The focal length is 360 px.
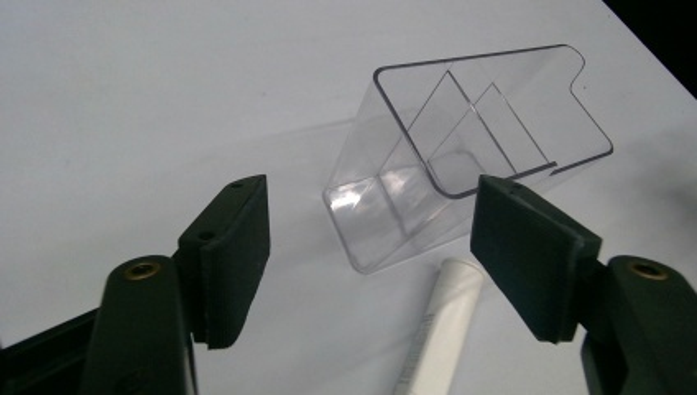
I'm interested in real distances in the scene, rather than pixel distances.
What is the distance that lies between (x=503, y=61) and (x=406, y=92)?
0.054 meters

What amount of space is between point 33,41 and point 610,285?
0.308 m

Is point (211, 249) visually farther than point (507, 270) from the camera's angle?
No

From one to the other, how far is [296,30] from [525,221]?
0.257m

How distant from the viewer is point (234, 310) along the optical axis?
0.078m

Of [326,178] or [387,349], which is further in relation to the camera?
[326,178]

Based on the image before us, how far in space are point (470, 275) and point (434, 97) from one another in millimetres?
99

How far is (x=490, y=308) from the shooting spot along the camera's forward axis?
221 mm

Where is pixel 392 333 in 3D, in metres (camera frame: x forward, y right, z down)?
(0.198, 0.024, 0.075)

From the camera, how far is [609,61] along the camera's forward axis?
0.395 meters

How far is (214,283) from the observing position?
72 millimetres

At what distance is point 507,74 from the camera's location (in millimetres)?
192

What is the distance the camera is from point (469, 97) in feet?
0.655

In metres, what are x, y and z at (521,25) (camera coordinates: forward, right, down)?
(0.377, 0.184, -0.183)

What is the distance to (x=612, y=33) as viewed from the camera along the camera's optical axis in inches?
16.80

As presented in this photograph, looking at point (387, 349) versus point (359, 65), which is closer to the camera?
point (387, 349)

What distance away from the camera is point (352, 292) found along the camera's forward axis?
0.203 meters

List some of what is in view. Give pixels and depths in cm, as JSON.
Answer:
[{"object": "bin", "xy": [461, 157], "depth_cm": 26.9}, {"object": "tube", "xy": [444, 329], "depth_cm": 18.7}]
